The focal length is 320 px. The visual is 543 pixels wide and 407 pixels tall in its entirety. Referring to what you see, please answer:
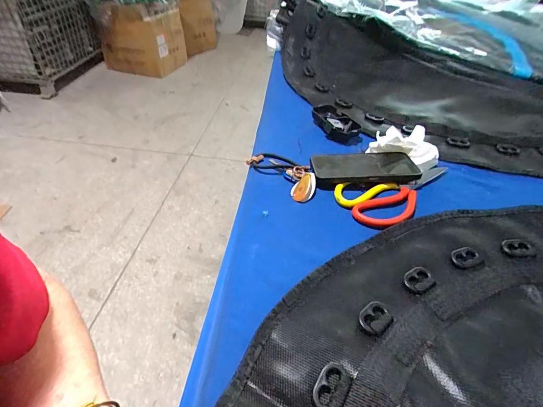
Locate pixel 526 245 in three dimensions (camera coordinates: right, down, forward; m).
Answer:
(0.337, 0.056, 0.421)

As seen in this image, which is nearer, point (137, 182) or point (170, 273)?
point (170, 273)

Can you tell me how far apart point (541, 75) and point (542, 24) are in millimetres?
331

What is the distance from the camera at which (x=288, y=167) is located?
1.691 feet

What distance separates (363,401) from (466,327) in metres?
0.140

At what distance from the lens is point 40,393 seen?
0.269 metres

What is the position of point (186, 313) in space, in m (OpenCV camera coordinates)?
(-0.296, 0.385, 1.109)

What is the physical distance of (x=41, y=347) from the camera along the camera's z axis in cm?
29.3

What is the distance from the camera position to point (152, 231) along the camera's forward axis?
4.627 feet

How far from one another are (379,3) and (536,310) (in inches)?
45.97

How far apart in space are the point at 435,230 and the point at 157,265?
1097mm

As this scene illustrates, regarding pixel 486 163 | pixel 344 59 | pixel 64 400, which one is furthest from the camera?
pixel 344 59

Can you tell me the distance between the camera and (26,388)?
27.3 cm

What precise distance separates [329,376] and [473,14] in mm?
1347

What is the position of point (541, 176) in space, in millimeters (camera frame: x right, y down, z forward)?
(467, -47, 550)

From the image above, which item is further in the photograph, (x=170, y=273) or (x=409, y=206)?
(x=170, y=273)

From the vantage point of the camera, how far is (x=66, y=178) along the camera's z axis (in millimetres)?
1677

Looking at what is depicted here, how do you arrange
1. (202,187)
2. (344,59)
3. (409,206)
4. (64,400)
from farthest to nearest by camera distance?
(202,187) > (344,59) > (409,206) > (64,400)

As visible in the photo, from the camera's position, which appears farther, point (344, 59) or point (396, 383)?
point (344, 59)

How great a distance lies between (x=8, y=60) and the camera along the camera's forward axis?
2151 mm

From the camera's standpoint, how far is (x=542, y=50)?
88.2 cm

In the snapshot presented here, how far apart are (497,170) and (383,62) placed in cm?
71.0

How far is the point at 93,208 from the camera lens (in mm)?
1531
